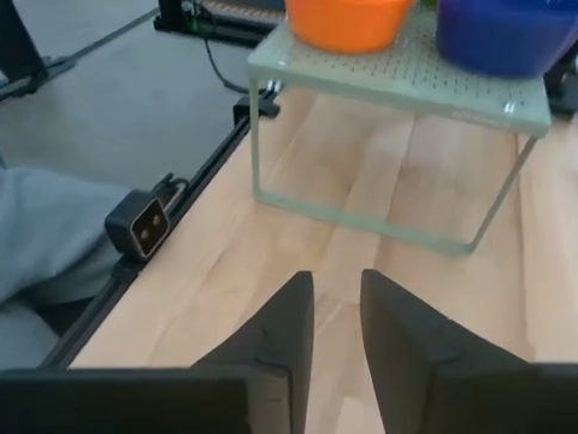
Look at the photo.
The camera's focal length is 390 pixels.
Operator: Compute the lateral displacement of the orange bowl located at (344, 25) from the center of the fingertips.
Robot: Right: 0.023 m.
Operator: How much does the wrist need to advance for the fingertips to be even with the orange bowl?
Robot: 0.251 m.
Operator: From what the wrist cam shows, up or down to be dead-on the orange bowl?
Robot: Up.
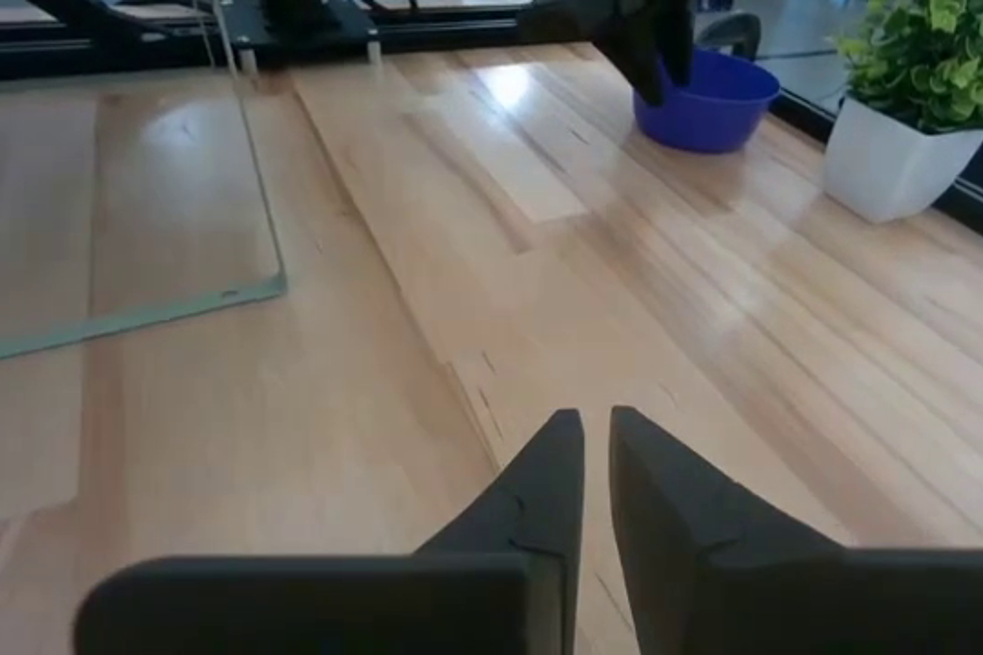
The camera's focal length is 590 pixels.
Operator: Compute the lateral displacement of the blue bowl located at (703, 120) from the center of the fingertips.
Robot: Right: 0.109 m.
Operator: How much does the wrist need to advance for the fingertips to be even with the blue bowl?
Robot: 0.374 m.
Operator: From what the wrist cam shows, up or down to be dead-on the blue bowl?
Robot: Up.
